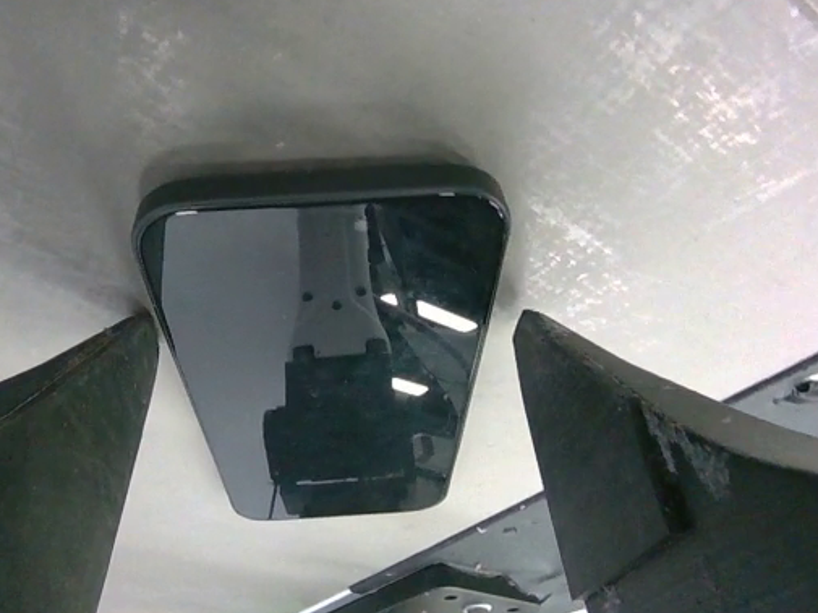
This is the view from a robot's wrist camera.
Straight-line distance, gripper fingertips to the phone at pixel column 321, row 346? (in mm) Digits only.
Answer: 6
